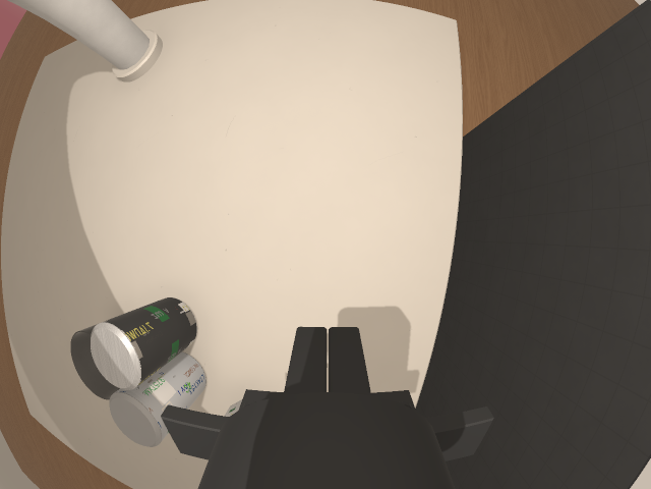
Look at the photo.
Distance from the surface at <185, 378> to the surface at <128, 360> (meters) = 0.10
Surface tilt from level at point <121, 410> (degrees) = 0
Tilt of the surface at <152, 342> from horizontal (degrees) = 90
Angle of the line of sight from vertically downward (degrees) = 2
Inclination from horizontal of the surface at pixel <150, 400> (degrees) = 90
